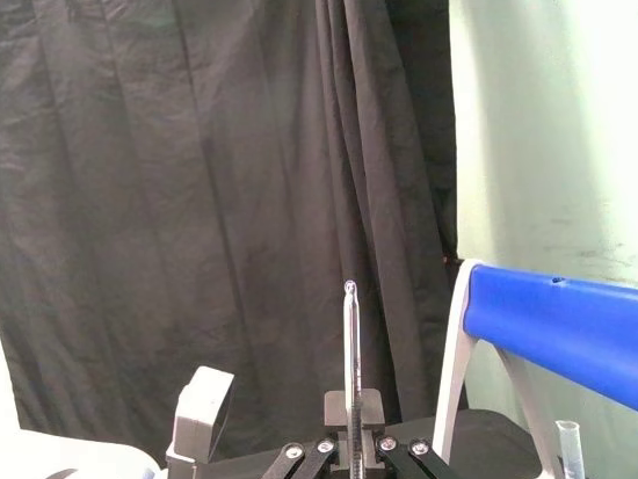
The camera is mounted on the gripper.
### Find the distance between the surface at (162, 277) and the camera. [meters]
Approx. 1.205 m.

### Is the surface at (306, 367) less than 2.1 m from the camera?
Yes.

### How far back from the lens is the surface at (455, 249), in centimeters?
Approx. 111.4 cm.

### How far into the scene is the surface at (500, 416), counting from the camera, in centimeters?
Approx. 69.1 cm.

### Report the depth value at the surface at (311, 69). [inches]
Approx. 44.4 in.

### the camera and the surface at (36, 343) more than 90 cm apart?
Yes.

